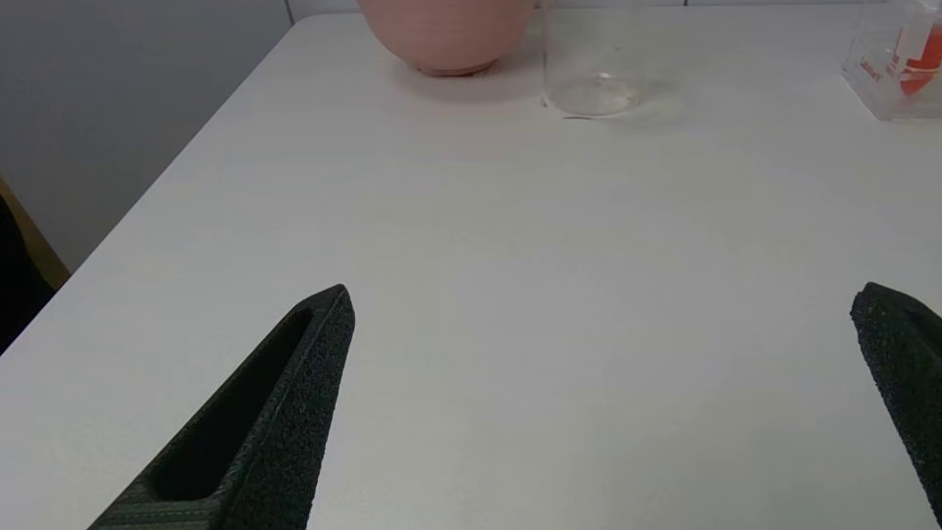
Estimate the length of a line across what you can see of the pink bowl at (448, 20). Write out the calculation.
Physical size ~ 12.0 cm
Edges: (369, 25), (527, 25)
Size in the image = 527 - 369 = 158 px
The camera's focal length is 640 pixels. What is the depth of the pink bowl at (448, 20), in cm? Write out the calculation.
Depth = focal length * physical size / size in the image = 640 * 12.0 / 158 = 48.6 cm
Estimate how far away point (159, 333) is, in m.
0.312
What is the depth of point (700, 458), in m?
0.250
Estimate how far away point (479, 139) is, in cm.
43.6
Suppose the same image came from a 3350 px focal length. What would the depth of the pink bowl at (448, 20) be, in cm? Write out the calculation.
Depth = focal length * physical size / size in the image = 3350 * 12.0 / 158 = 254.4 cm
